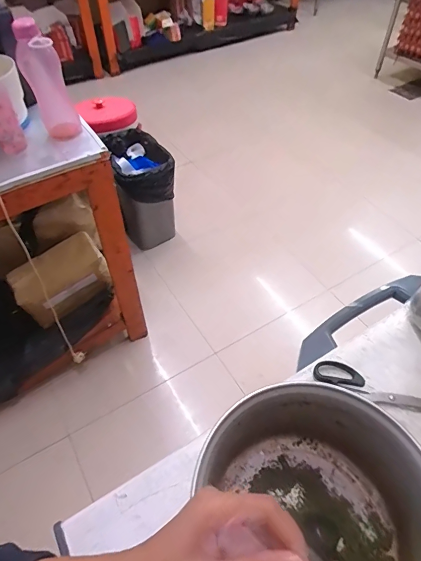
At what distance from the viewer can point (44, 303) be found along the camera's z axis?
4.512 ft

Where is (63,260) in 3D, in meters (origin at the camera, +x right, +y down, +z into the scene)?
(-0.545, -0.074, 1.432)

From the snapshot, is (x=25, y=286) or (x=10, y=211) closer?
(x=10, y=211)

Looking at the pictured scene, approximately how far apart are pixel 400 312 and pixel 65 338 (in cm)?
114.0

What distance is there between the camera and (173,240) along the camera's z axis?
6.397 ft

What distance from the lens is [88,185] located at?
3.348 ft

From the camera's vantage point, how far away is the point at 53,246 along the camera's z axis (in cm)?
144.3

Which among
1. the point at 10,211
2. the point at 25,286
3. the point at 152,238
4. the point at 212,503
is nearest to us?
the point at 212,503

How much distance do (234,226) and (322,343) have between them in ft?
5.54

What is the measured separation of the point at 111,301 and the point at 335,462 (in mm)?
1092

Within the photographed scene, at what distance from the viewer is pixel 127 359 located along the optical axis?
1.51m

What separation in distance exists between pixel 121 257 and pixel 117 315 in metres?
0.31

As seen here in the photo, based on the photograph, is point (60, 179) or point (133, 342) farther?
point (133, 342)

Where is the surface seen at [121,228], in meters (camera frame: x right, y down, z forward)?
(-0.269, -0.157, 1.171)

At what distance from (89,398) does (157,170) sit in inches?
36.56

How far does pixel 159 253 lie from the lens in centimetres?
190.7

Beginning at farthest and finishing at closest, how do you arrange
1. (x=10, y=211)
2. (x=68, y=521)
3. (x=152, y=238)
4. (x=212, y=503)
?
(x=152, y=238) > (x=10, y=211) > (x=68, y=521) > (x=212, y=503)

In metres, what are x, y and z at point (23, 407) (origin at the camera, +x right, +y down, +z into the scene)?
(-0.654, 0.443, 1.367)

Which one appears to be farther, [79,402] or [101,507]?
[79,402]

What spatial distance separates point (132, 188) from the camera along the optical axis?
1.57 m

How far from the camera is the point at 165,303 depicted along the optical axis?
1.72 meters

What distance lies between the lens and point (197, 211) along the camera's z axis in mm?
2239

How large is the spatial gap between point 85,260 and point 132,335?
1.126ft
